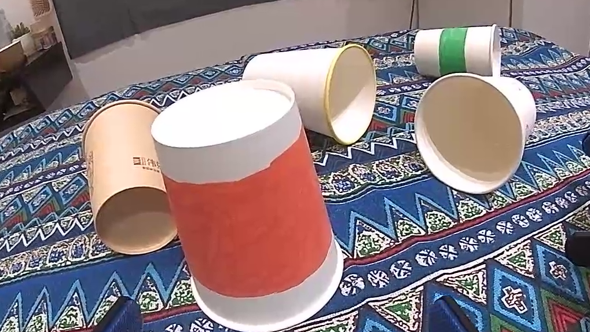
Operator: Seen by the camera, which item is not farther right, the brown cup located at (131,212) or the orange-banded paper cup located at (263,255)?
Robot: The brown cup.
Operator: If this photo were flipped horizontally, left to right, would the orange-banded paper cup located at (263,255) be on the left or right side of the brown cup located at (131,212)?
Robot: Left.
